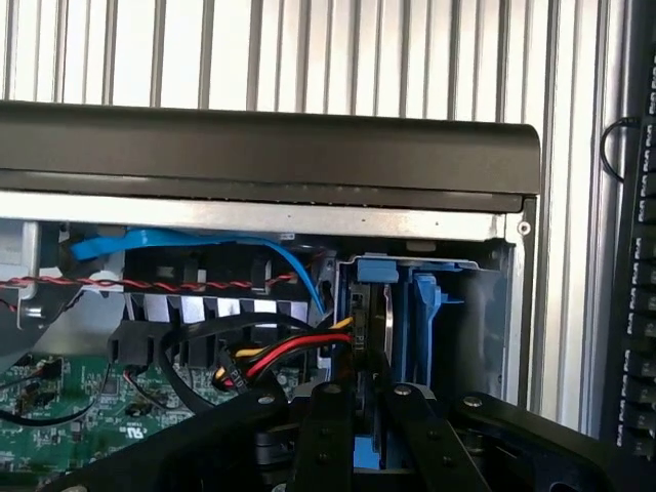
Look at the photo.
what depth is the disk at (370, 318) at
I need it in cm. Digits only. 17.2
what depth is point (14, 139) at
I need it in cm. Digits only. 15.5
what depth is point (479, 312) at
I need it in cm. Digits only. 19.8
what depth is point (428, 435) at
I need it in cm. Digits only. 8.3
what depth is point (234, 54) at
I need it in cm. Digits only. 33.1
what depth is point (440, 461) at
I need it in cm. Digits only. 7.2
